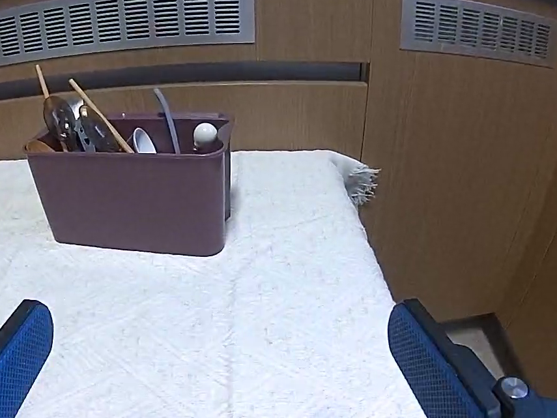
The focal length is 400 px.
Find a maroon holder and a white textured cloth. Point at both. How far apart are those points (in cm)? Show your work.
Maroon holder: pixel (158, 203), depth ≈ 33.7 cm
White textured cloth: pixel (223, 411), depth ≈ 22.7 cm
Offset in the image plane ≈ 14.0 cm
Depth offset = 33.7 − 22.7 = 11.0 cm
Total distance = √(offset in the image plane² + depth offset²) = √(14.0² + 11.0²) = 17.8 cm
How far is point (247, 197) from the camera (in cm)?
44.4
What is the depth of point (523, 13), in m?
0.420
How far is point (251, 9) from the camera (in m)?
0.454
